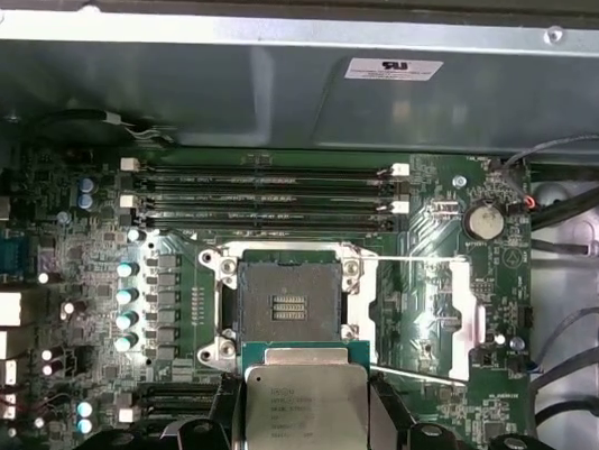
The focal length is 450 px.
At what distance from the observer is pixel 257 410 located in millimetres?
147

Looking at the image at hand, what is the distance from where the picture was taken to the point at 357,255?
0.841 ft

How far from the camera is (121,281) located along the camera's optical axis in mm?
250

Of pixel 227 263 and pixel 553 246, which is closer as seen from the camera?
pixel 227 263

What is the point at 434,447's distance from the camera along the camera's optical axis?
3.88 inches

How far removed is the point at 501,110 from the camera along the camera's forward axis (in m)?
0.196

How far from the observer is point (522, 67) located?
0.495ft

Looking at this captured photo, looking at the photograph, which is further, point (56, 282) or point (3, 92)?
point (56, 282)

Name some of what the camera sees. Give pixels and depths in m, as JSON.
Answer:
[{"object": "coin battery", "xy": [484, 220], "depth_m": 0.261}, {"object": "socket", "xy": [286, 299], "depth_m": 0.252}, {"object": "cpu", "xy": [304, 422], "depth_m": 0.148}]

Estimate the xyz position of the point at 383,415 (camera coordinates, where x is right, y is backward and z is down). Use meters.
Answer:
(0.025, -0.129, 0.056)

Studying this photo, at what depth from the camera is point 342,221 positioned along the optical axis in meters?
0.258

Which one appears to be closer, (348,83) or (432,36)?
(432,36)

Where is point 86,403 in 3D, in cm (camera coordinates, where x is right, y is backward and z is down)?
(-11.8, -23.6, 9.9)

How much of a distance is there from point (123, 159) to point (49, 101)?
0.174 ft

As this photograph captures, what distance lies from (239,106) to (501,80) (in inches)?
4.07

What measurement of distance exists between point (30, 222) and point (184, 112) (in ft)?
0.390

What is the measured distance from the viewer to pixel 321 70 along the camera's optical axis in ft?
0.495

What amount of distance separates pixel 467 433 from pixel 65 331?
0.791 feet
